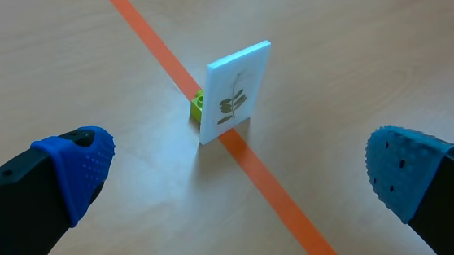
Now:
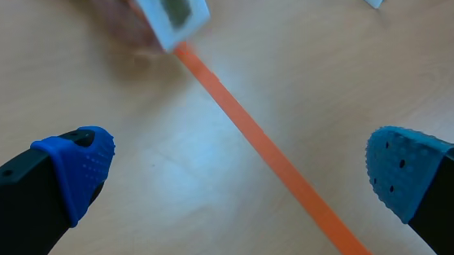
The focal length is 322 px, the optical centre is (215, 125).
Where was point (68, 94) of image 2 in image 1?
[28, 84]
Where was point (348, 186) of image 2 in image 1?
[315, 183]
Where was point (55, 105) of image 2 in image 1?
[13, 94]
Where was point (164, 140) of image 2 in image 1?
[127, 133]
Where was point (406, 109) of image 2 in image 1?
[376, 106]
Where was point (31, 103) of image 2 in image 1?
out of view
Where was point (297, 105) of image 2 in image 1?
[267, 99]
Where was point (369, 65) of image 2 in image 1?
[342, 61]
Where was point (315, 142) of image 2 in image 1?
[283, 137]
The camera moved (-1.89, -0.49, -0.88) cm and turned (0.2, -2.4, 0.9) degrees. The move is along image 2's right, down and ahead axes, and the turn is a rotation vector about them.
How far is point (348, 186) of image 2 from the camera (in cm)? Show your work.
Match in image 1: (315, 183)
Lens distortion: small
Corrected for the turn = (315, 183) rotated by (-0.2, 2.4, -0.9) degrees = (331, 183)
Shift in x = 331 - 348 = -17 px
Pixels from centre = 331 - 215 = 116 px
Depth = (focal length * move right - pixels from centre * move ahead) / shift = (322 * (-1.89) - 116 * (-0.88)) / (-17) = (-608.58 - (-102.08)) / (-17) = -506.5 / (-17) = 29.8 cm
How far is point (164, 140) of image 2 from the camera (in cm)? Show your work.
Match in image 1: (127, 133)
Lens distortion: small
Corrected for the turn = (127, 133) rotated by (-0.2, 2.4, -0.9) degrees = (141, 135)
Shift in x = 141 - 164 = -23 px
Pixels from centre = 141 - 215 = -74 px
Depth = (focal length * move right - pixels from centre * move ahead) / shift = (322 * (-1.89) - (-74) * (-0.88)) / (-23) = (-608.58 - 65.12) / (-23) = -673.7 / (-23) = 29.3 cm
